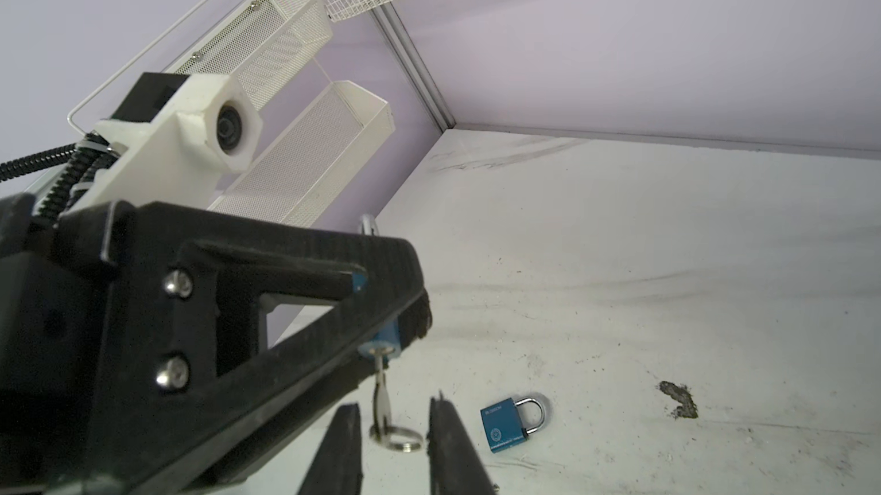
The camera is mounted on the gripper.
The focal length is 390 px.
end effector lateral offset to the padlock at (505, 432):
11cm right.
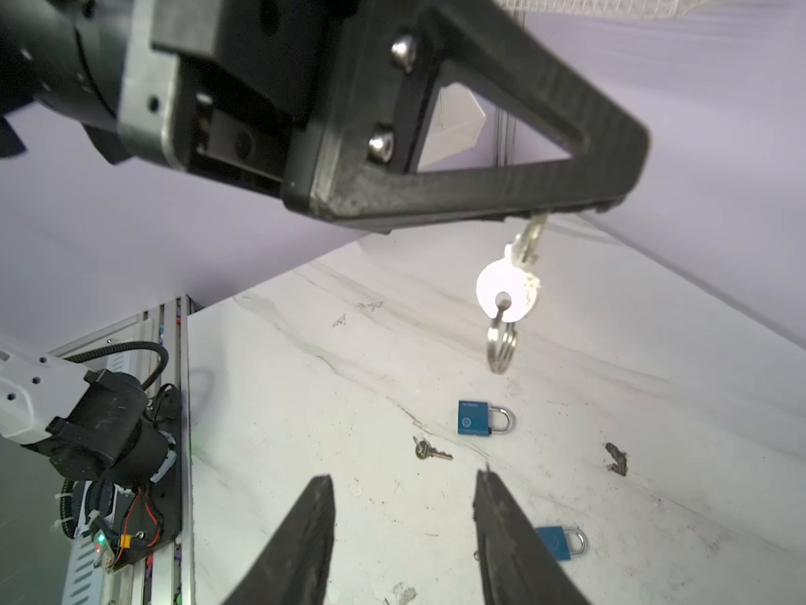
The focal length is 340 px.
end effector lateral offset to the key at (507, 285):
3cm right.
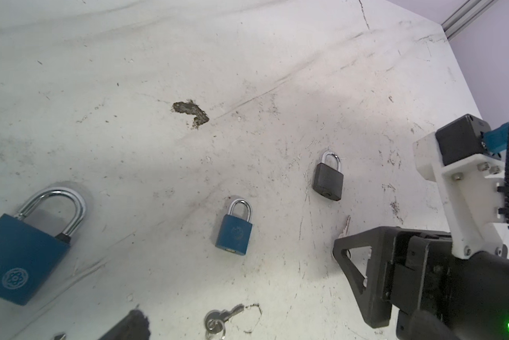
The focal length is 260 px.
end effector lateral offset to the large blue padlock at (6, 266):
15cm left.
